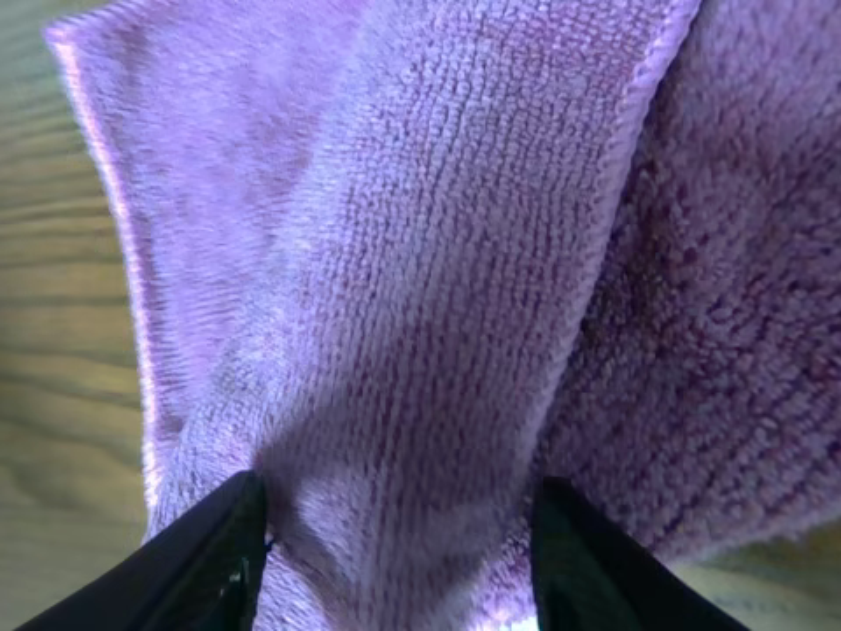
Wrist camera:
Query: Lateral shift needed to align the end effector with the purple cloth seen at column 521, row 256 (inches)? Number only. Positive means right.
Result: 0.8
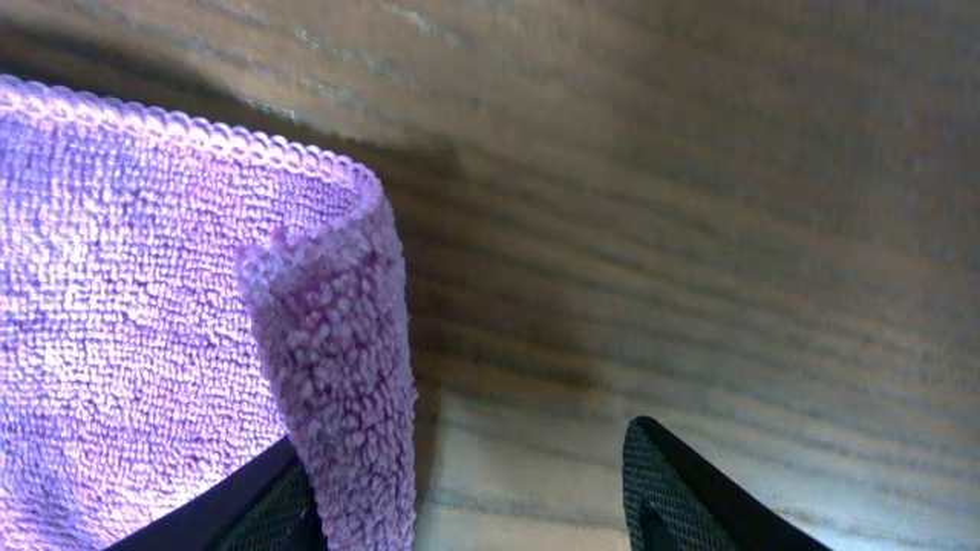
Query: Lateral shift needed to align the end effector with the purple cloth seen at column 199, row 238 (inches)? Number only. Use signs: + is right.
Result: -2.0
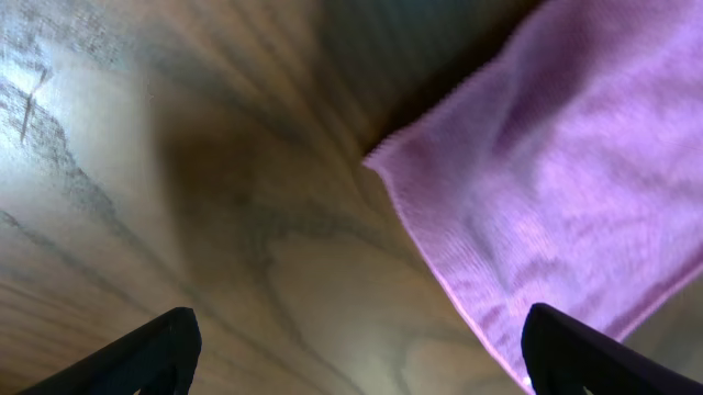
Query: Lateral shift needed to align the end effector with the purple cloth seen at column 543, row 175 (inches)? Number only. Positive means right.
Result: 3.7
